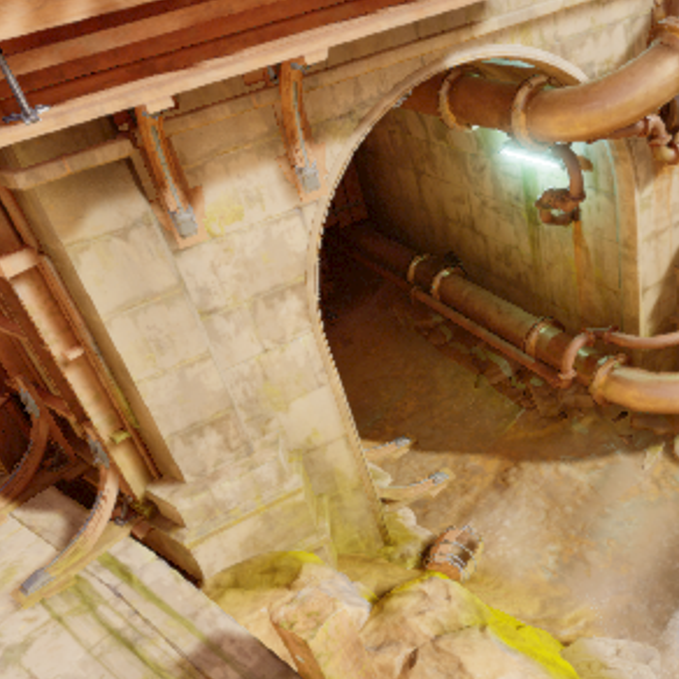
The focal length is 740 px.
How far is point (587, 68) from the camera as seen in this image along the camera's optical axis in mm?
7699

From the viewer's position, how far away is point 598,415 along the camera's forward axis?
394 inches

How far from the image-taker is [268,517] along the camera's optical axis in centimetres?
730

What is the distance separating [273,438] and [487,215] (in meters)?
6.07

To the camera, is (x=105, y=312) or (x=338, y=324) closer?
(x=105, y=312)

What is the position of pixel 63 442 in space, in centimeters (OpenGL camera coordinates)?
(-284, -116, -828)

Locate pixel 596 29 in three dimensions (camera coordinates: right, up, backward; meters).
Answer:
(2.59, 3.01, -7.60)

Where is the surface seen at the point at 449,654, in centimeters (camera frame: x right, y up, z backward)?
(101, -287, -634)

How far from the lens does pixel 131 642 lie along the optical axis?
6.41 meters

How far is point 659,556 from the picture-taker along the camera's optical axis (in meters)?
8.10

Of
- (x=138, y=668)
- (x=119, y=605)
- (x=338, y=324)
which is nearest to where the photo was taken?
(x=138, y=668)

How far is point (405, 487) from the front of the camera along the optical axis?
10030 mm

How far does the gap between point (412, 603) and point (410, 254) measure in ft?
27.6

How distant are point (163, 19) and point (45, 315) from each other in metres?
2.49

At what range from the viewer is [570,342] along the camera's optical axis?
9.54m

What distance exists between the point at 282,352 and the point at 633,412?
5.36 meters

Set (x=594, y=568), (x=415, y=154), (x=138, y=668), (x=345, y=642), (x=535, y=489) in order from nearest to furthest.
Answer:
1. (x=345, y=642)
2. (x=138, y=668)
3. (x=594, y=568)
4. (x=535, y=489)
5. (x=415, y=154)

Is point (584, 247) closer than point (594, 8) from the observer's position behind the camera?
No

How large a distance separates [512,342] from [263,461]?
590 cm

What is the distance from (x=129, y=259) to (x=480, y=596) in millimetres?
4964

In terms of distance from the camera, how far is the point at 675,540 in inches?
325

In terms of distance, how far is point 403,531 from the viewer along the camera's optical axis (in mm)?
9019

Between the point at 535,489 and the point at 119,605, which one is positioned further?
the point at 535,489
